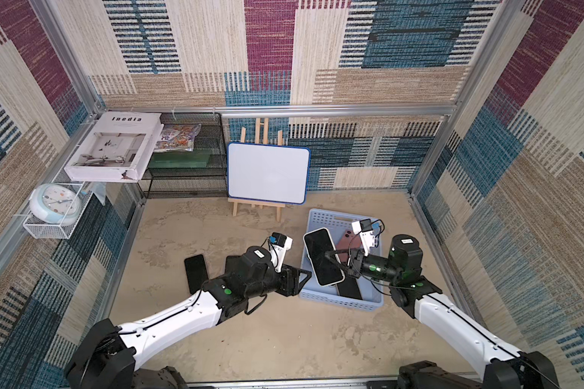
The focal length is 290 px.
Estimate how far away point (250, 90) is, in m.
0.920
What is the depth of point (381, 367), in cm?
80.2
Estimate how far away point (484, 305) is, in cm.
89.2
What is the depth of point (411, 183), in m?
1.243
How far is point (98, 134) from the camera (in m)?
0.796
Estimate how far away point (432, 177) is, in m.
1.135
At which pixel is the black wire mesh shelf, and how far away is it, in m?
(201, 172), 1.170 m
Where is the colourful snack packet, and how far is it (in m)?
(180, 138), 0.858 m
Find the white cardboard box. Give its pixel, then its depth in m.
(119, 146), 0.766 m
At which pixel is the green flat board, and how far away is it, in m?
(200, 158), 1.029 m
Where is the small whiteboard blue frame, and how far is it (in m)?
(277, 166), 1.392 m
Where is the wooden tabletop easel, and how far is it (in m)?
(264, 122), 0.987 m
